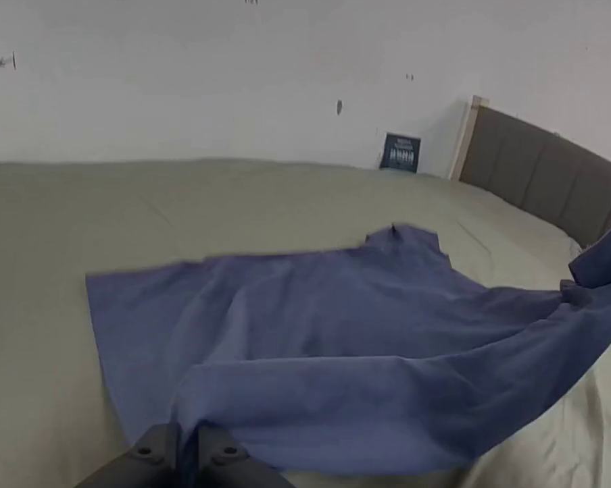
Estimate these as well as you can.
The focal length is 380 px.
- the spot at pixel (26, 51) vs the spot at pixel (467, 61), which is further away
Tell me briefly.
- Probably the spot at pixel (467, 61).
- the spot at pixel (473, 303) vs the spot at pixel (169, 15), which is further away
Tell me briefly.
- Probably the spot at pixel (169, 15).
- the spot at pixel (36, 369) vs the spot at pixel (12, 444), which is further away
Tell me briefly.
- Probably the spot at pixel (36, 369).
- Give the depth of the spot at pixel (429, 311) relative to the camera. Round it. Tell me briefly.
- 20 inches or so.
